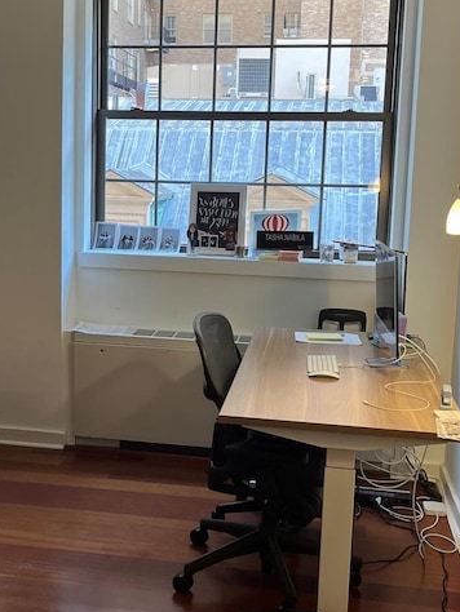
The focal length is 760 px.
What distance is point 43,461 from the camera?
395cm

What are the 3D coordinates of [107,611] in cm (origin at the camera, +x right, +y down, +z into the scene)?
(-42, 105, 264)

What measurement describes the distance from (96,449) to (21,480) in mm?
559

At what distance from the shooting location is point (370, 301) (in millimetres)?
4076

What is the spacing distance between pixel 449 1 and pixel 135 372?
2381mm

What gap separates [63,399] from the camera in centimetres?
411

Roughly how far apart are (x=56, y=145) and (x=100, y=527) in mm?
1918

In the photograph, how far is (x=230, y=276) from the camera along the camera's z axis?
4115 mm

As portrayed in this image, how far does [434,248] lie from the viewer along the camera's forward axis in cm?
379

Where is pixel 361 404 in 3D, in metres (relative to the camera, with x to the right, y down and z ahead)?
(0.42, 0.32, 2.56)

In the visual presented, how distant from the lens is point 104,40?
13.7 feet

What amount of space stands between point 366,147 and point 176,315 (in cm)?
136

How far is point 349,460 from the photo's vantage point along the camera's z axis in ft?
7.98

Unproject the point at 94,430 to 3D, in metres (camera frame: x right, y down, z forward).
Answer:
(-0.74, 0.68, 4.15)

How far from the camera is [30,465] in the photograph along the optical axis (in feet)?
12.7

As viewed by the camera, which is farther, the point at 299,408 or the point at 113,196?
the point at 113,196

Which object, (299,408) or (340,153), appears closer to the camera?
(299,408)

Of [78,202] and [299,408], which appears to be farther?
[78,202]

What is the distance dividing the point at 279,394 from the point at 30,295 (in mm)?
1900

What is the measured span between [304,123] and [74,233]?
138 centimetres

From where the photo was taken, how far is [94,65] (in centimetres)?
416
